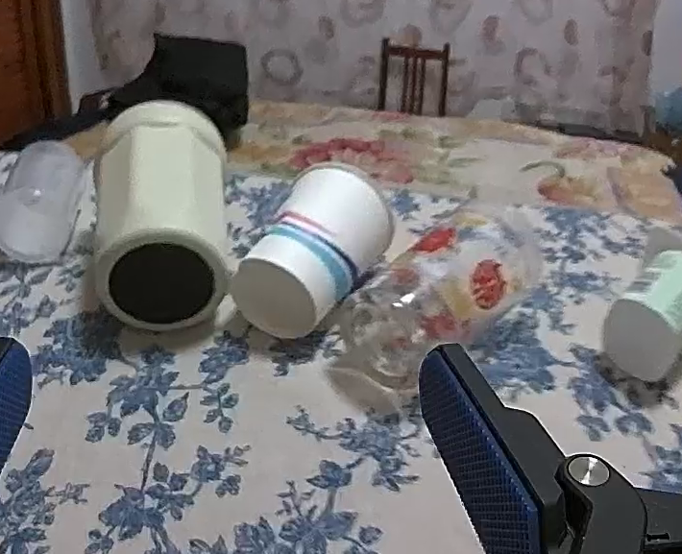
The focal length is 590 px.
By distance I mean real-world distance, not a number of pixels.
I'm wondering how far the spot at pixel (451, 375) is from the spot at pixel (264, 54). The spot at pixel (264, 54) and the spot at pixel (451, 375) are 214.7 centimetres apart.
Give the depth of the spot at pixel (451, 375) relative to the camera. The distance between the lens and the spot at pixel (451, 375) is 11.1 centimetres.
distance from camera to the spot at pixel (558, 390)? The camera is separated from the spot at pixel (558, 390) by 28.4 centimetres.
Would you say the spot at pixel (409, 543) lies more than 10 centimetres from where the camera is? yes
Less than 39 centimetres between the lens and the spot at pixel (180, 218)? yes
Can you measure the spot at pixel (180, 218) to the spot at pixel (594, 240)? A string stretched from the spot at pixel (180, 218) to the spot at pixel (594, 240) would measure 30.1 centimetres.
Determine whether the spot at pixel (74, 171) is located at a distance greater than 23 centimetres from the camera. yes
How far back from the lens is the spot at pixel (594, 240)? Along the camera's viewing axis, the spot at pixel (594, 240) is 41.4 centimetres out.
